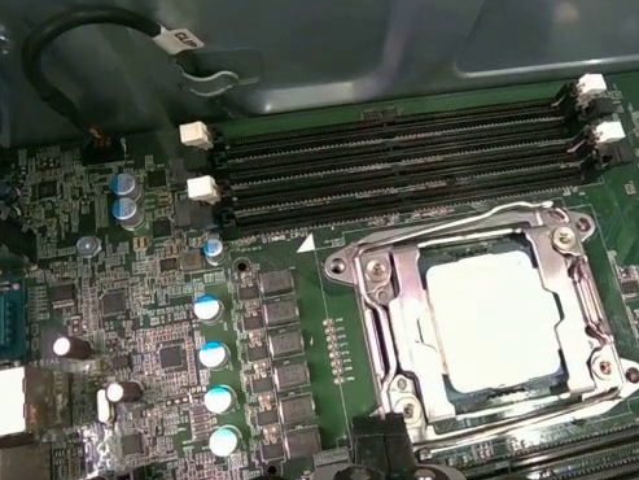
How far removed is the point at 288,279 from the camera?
171 millimetres

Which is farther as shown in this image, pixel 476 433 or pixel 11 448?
pixel 476 433

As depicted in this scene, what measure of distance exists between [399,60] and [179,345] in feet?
0.404

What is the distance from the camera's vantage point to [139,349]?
168 mm

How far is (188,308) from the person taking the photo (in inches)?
6.80

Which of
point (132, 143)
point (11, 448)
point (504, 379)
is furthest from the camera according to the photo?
point (132, 143)

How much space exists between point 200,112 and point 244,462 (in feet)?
0.394

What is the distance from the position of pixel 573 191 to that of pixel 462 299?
6.7cm

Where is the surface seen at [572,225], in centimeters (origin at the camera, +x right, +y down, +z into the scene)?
(9.2, -0.5, 18.1)

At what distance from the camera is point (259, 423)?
162 millimetres

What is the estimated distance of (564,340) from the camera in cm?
16.7

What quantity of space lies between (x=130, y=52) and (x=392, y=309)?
0.113m

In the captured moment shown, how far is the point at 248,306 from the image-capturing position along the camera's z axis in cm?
17.3

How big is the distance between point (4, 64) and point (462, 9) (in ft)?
0.441

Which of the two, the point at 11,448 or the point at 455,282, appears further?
the point at 455,282

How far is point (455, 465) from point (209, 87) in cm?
14.7

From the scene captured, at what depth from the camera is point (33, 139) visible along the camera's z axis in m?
0.184

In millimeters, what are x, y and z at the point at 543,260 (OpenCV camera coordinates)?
(78, 7, 175)

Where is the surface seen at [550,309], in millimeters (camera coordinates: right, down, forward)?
(79, 24, 170)

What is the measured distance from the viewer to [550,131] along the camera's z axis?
0.194 meters

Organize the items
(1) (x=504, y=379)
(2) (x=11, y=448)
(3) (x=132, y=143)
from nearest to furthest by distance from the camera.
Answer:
(2) (x=11, y=448), (1) (x=504, y=379), (3) (x=132, y=143)

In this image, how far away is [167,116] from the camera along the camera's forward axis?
0.186 meters

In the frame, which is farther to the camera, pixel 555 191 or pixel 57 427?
pixel 555 191
